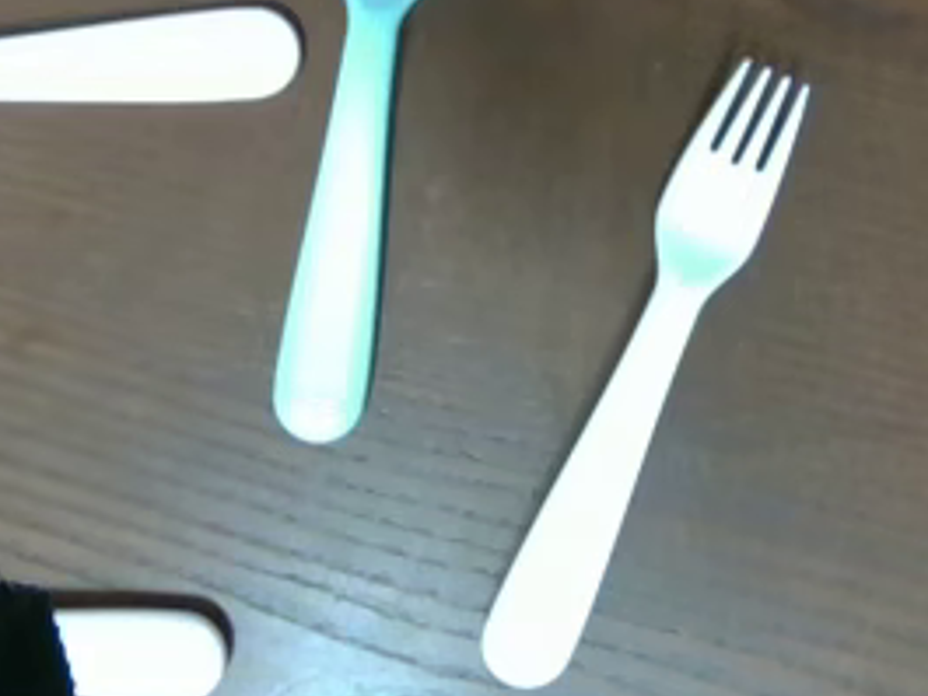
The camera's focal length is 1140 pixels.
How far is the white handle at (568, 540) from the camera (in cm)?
28.0
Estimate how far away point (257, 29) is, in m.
0.278
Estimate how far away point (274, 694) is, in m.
0.277
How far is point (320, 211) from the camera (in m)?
0.279
